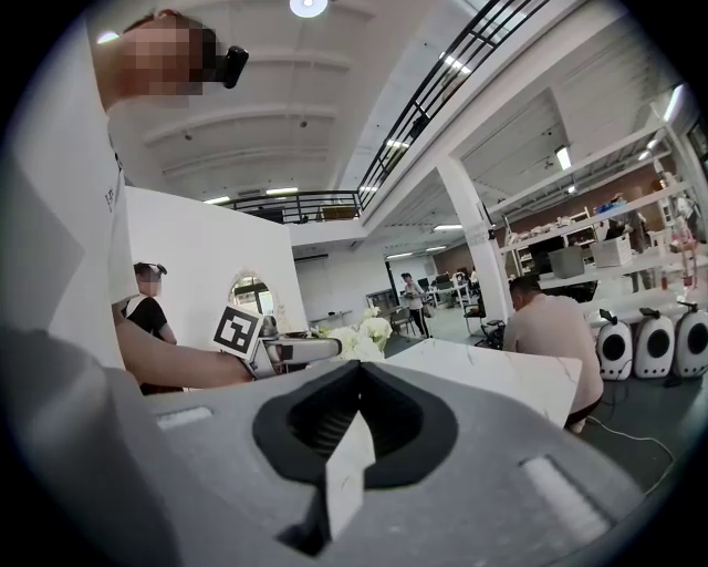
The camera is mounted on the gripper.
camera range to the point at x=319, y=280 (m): 4.48
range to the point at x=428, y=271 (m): 6.21
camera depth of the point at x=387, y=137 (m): 2.54
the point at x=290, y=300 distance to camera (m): 1.71
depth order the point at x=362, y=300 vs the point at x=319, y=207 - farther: point at x=362, y=300
